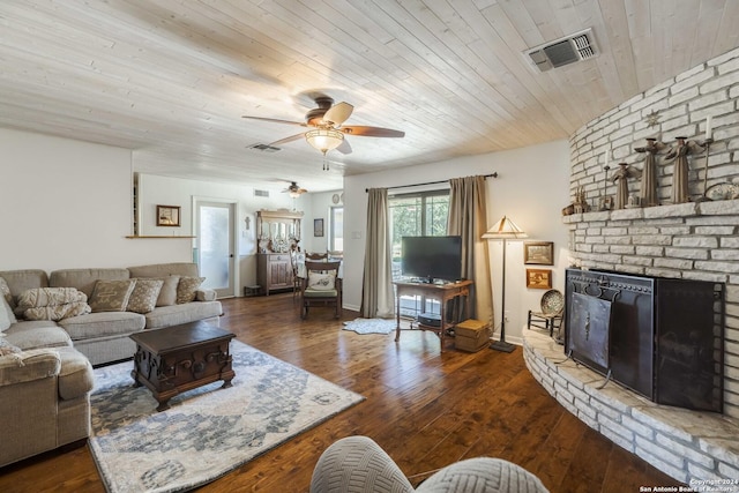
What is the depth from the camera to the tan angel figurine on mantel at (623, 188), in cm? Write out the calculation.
Edge pixels: (632, 166), (615, 208)
Real size across the line of sight ≈ 36.3 cm
Size in pixels = sqrt((632 - 615)^2 + (208 - 166)^2) = 45 px
Focal length ≈ 340 px
Distance from the camera = focal length * real size / size in pixels = 340 * 36.3 / 45 = 274.3 cm
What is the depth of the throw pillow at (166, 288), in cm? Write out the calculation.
Edge pixels: (171, 274), (166, 306)
Real size across the line of sight ≈ 38.9 cm
Size in pixels = sqrt((171 - 166)^2 + (306 - 274)^2) = 32 px
Distance from the camera = focal length * real size / size in pixels = 340 * 38.9 / 32 = 413.3 cm
